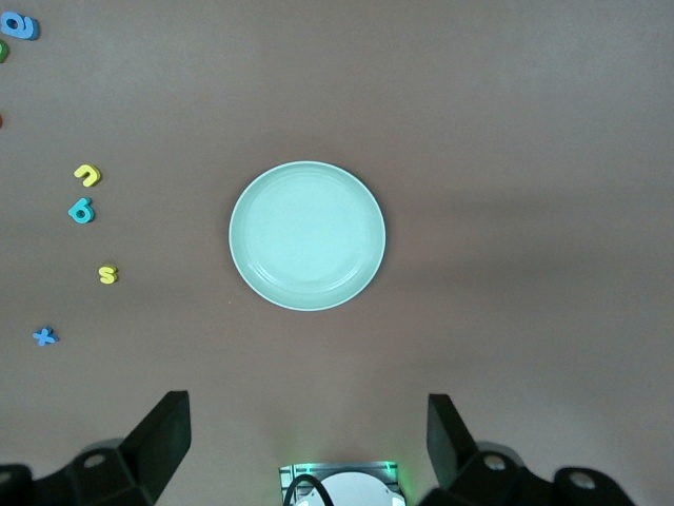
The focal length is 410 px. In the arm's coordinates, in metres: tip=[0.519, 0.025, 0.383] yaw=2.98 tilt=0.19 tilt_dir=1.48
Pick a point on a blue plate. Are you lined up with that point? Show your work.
Blue plate: pixel (308, 231)
Going straight down, the gripper lands at: (323, 211)
Gap right in the image ≈ -0.022 m
Gap up in the image ≈ -0.028 m
Image right, in the arm's axes = (cos(yaw), sin(yaw)) = (cos(2.98), sin(2.98)) = (-0.987, 0.161)
Image up, in the arm's axes = (-sin(yaw), cos(yaw)) = (-0.161, -0.987)
Move = gap right × image right + gap up × image up = -0.022 × (-0.987, 0.161) + (-0.028) × (-0.161, -0.987) = (0.026, 0.024) m
New position = tip + move = (0.519, 0.025) + (0.026, 0.024) = (0.545, 0.049) m
Distance to move = √(0.026² + 0.024²) = 0.035 m
Lined up (within 0.02 m)? 0.035 ≥ 0.02, so no
